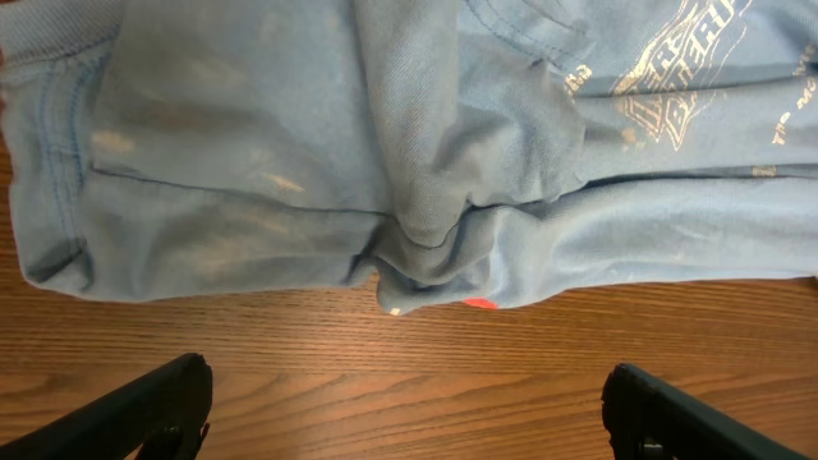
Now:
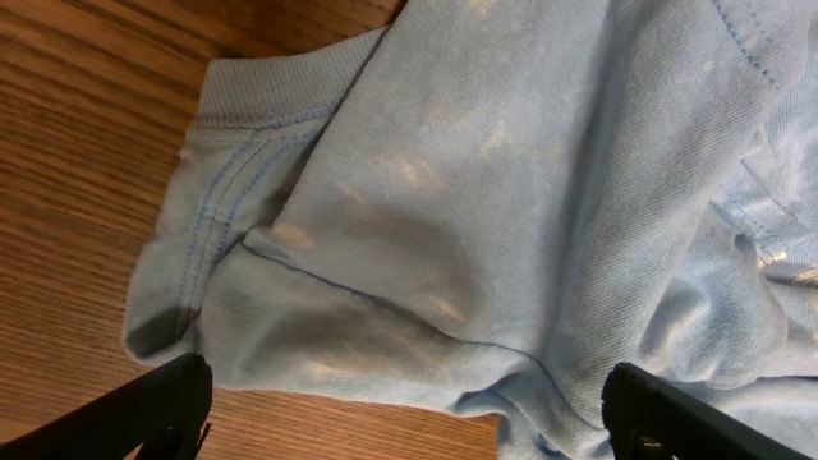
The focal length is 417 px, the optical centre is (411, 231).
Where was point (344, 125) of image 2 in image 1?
[129, 40]
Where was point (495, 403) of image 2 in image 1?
[367, 262]
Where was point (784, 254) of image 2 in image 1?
[589, 71]
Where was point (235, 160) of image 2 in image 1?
[46, 91]
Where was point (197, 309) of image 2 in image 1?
[83, 238]
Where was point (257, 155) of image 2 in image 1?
[64, 83]
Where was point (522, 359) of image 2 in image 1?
[379, 219]
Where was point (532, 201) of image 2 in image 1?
[333, 73]
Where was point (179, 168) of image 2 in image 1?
[5, 110]
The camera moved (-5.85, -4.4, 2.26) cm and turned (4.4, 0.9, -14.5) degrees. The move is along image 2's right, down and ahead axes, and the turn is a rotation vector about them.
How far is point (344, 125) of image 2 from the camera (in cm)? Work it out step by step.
In image 1: (129, 40)
Lens distortion: small
With the camera's turn undone = (129, 40) rotated by (-4.4, -0.9, 14.5) degrees = (182, 13)
Parallax in x = 182 - 344 = -162 px
Pixels from centre = 182 - 411 = -229 px
Depth = (focal length * move right - pixels from centre * move ahead) / parallax = (417 * (-5.85) - (-229) * 2.26) / (-162) = (-2439.45 - (-517.54)) / (-162) = -1921.91 / (-162) = 11.9 cm
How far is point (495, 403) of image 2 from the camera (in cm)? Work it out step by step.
In image 1: (367, 262)
Lens distortion: small
With the camera's turn undone = (367, 262) rotated by (-4.4, -0.9, 14.5) degrees = (350, 281)
Parallax in x = 350 - 495 = -145 px
Pixels from centre = 350 - 411 = -61 px
Depth = (focal length * move right - pixels from centre * move ahead) / parallax = (417 * (-5.85) - (-61) * 2.26) / (-145) = (-2439.45 - (-137.86)) / (-145) = -2301.59 / (-145) = 15.9 cm
